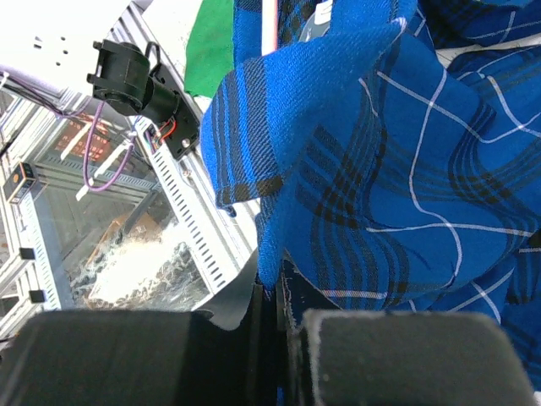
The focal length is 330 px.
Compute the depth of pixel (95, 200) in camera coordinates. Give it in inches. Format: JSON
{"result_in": 25.7}
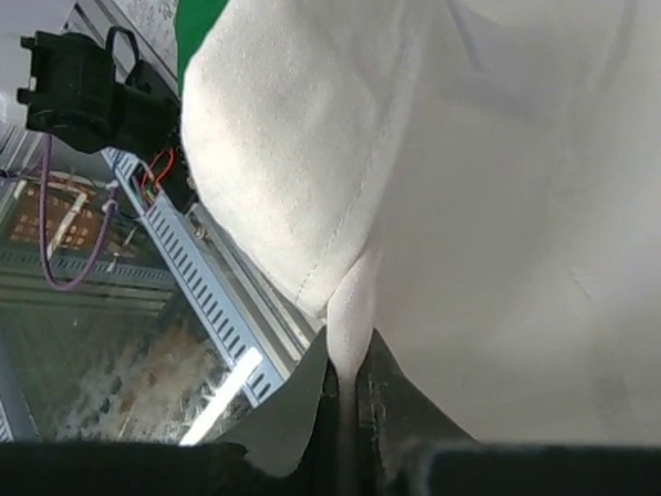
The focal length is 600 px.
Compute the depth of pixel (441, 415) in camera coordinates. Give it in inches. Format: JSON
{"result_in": 3.4}
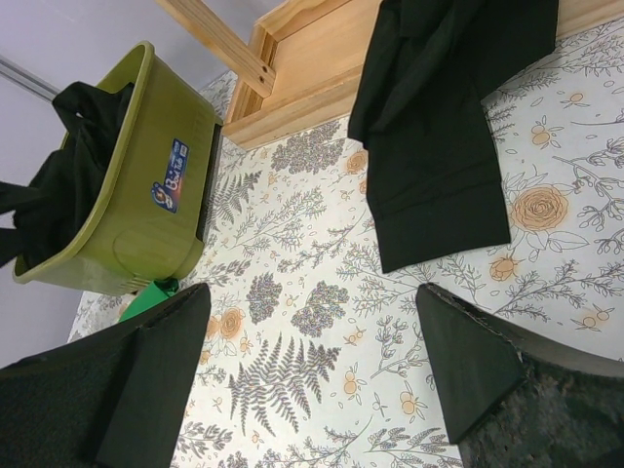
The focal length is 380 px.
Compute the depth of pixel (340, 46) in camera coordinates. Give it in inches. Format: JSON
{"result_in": 21.6}
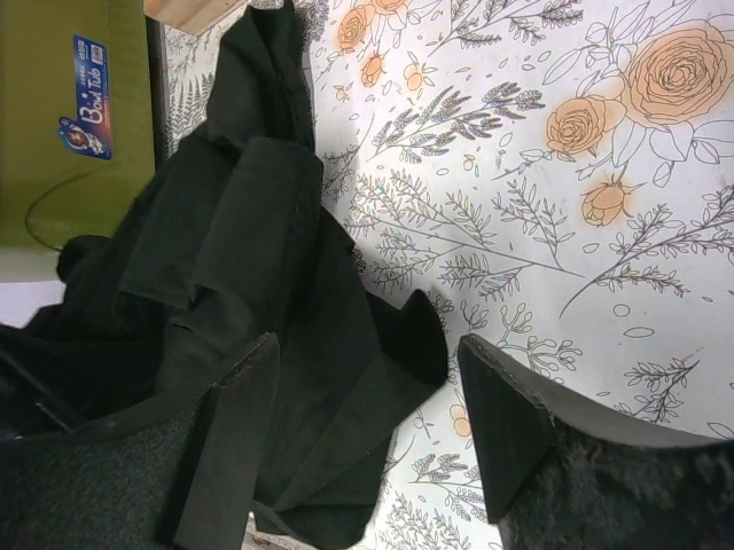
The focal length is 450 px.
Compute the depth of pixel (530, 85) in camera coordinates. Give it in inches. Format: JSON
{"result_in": 8.8}
